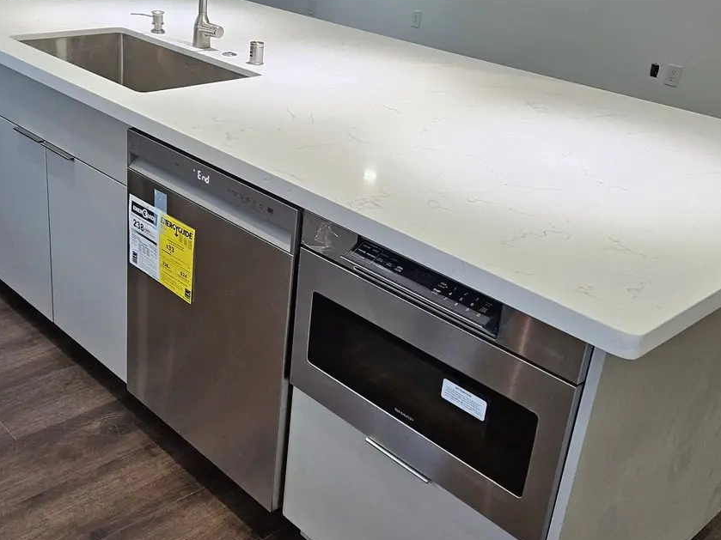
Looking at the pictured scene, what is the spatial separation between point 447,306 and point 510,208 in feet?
0.75

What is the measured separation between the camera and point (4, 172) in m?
2.45

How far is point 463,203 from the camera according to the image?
1.44 m

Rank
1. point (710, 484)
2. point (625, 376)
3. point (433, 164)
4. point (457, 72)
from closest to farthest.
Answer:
point (625, 376)
point (433, 164)
point (710, 484)
point (457, 72)

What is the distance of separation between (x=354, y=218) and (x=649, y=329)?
1.59 ft

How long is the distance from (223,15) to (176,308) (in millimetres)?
1329

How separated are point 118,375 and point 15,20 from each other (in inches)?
45.3

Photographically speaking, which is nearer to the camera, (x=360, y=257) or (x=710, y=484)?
(x=360, y=257)

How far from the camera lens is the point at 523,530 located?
53.6 inches

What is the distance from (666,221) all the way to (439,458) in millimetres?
544

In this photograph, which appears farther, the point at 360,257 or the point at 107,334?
the point at 107,334

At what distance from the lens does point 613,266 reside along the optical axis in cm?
128

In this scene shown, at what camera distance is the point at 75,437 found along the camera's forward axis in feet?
7.16

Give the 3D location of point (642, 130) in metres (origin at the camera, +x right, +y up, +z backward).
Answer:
(0.63, 0.32, -1.98)

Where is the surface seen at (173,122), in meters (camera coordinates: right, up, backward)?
(-0.39, 0.31, -1.72)

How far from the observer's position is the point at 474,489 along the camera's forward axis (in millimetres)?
1404

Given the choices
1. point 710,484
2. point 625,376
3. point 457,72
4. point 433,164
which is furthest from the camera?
point 457,72

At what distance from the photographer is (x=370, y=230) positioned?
1361 millimetres

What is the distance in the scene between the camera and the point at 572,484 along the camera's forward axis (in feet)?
4.26

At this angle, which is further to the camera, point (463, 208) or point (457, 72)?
point (457, 72)

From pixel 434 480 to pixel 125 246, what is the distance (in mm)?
991

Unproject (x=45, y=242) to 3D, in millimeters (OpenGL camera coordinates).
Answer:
(-912, 79, -2365)

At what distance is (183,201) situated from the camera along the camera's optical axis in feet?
5.84
